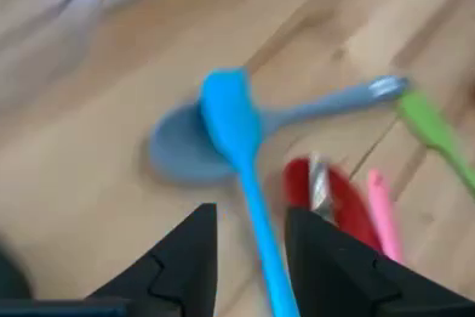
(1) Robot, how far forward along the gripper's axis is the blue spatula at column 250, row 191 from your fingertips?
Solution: Around 145 mm.
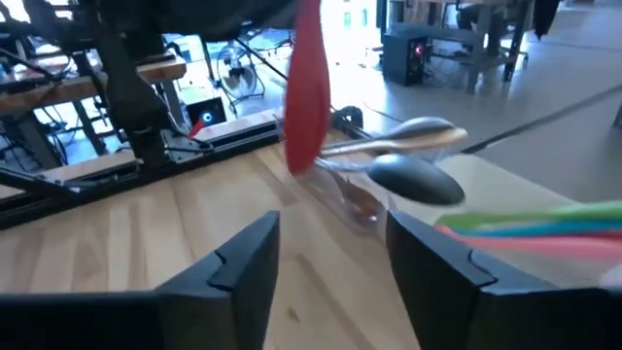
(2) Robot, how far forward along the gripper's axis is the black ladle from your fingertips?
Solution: Around 167 mm.
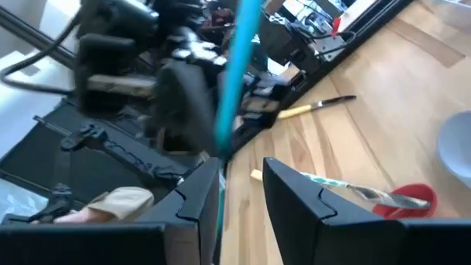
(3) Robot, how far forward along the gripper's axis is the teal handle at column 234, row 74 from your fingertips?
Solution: Around 61 mm.
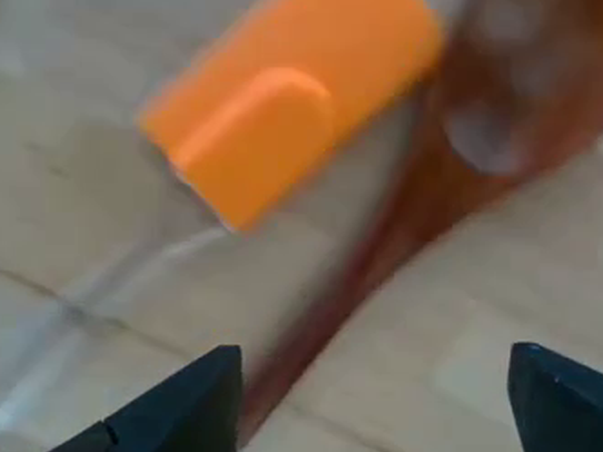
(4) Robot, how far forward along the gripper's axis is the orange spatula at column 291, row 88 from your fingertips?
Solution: Around 27 mm.
